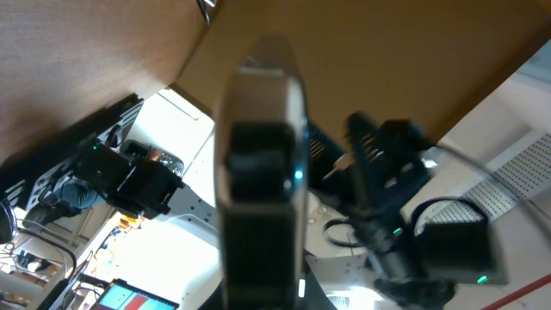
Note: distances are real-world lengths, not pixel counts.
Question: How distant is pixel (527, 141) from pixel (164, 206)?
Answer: It comes to 2.579 m.

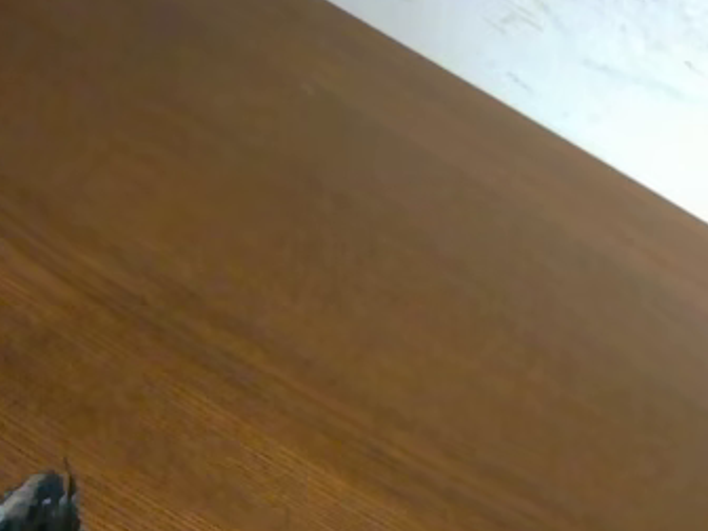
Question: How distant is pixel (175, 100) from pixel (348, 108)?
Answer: It comes to 0.126 m.

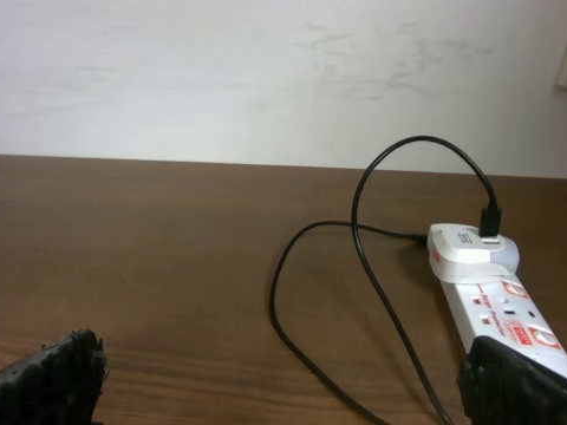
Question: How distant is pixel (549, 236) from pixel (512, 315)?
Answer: It comes to 0.208 m.

